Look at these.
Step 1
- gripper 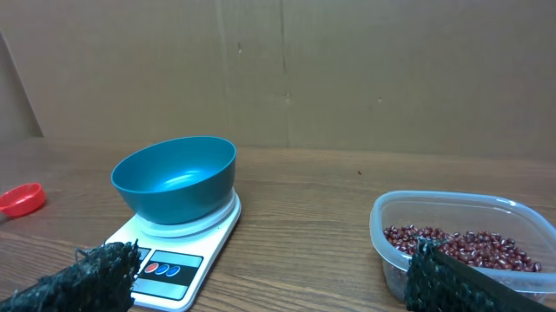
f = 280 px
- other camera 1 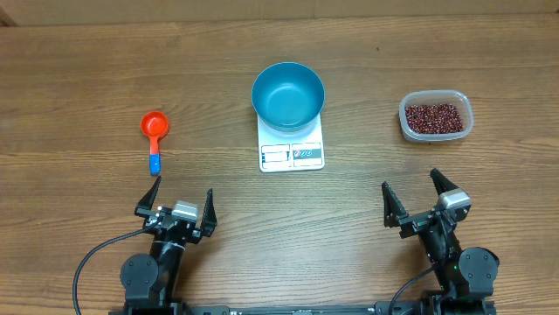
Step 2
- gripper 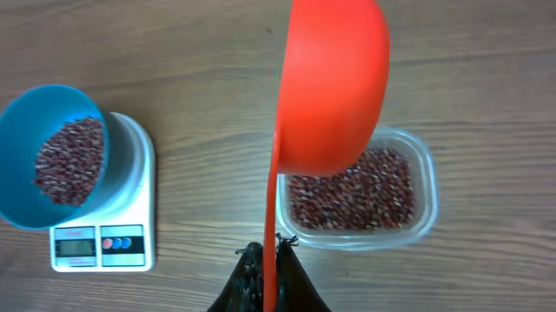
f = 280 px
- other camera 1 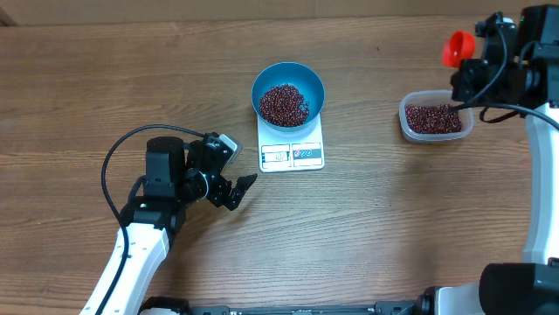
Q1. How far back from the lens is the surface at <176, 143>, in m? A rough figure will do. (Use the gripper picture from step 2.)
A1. 0.40 m

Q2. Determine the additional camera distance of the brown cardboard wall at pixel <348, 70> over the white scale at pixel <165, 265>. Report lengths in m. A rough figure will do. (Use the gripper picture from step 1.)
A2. 0.23 m

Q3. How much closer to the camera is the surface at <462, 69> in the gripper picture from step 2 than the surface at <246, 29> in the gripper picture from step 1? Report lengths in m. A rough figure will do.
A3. 0.23 m

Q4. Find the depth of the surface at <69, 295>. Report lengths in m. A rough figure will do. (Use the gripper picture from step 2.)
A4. 0.40 m

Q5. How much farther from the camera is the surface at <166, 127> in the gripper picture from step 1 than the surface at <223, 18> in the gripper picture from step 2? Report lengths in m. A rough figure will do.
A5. 0.31 m

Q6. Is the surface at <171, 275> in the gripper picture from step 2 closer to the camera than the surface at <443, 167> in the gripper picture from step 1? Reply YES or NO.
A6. YES

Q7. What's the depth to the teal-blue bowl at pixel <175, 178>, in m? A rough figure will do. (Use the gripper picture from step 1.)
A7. 0.46 m

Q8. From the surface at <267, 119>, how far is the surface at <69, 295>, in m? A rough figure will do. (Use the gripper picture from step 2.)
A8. 0.38 m

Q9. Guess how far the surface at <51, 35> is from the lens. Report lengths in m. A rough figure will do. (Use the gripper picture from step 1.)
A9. 0.72 m

